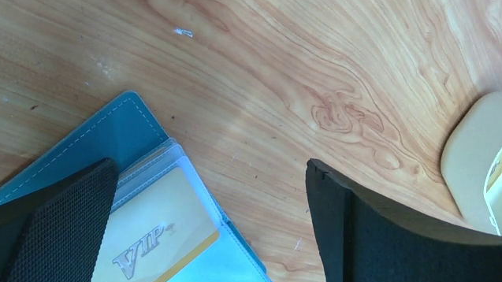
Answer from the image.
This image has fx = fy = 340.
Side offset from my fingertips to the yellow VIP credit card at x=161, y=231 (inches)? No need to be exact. Left by 1 in
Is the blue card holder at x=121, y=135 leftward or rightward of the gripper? Left
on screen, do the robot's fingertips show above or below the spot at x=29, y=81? Below
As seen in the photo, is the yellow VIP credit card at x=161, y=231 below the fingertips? Yes
